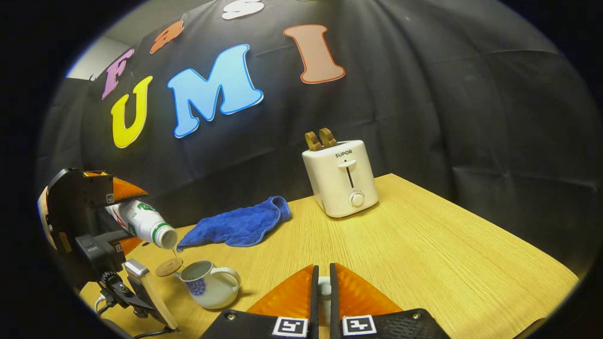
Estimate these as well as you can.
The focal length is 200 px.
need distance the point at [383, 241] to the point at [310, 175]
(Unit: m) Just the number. 0.287
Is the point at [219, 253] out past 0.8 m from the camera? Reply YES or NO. NO.
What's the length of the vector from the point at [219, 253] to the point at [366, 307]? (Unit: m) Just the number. 0.393
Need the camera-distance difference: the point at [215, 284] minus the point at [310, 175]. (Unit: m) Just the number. -0.318
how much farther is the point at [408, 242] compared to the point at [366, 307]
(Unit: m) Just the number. 0.150
